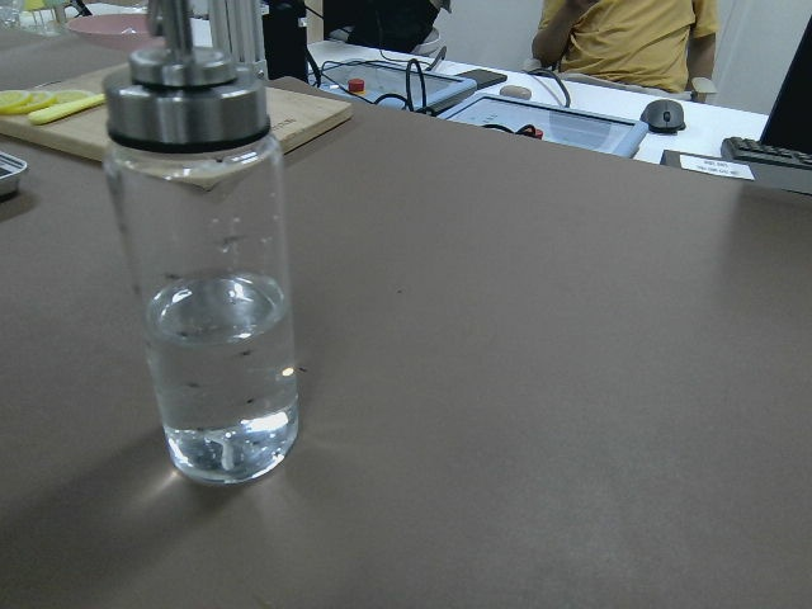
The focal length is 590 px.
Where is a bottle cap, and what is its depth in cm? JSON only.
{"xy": [182, 98], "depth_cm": 17.9}
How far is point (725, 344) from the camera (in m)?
0.36
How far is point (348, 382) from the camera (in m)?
0.32
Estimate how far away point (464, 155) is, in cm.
59.8
